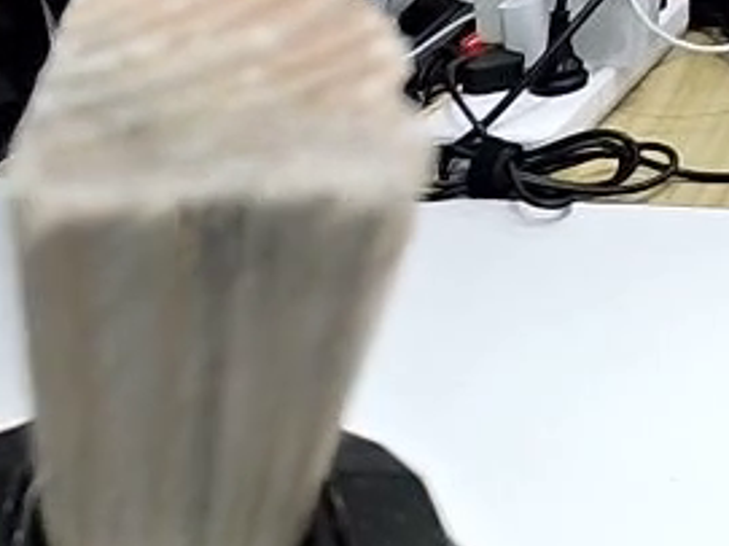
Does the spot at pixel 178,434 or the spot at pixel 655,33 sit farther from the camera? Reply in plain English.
When the spot at pixel 178,434 and the spot at pixel 655,33 are compared by camera distance, the farther is the spot at pixel 655,33.
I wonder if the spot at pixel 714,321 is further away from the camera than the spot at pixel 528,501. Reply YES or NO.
YES
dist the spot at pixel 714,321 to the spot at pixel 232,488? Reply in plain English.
In the real scene, the spot at pixel 714,321 and the spot at pixel 232,488 are separated by 36.9 cm, point to point.
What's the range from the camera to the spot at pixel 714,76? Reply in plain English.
The scene depth at the spot at pixel 714,76 is 61.5 cm.
